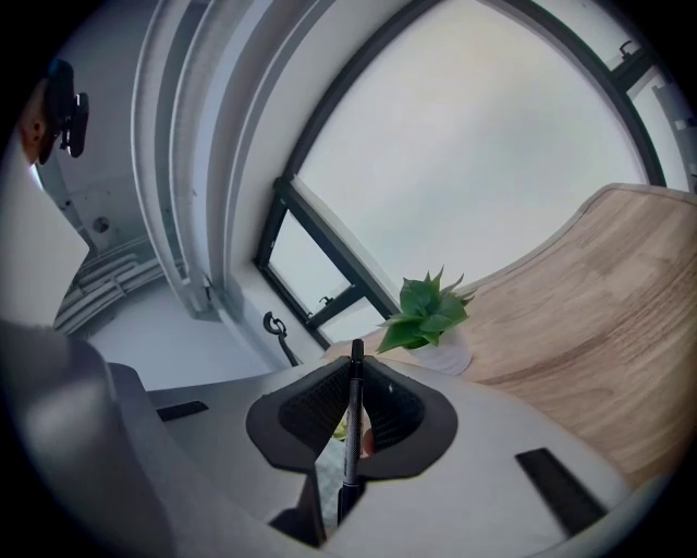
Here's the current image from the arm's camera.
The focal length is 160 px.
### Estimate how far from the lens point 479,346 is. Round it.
about 23 cm

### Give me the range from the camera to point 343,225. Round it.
about 95 cm

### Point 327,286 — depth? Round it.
about 124 cm

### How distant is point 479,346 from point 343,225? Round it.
about 88 cm

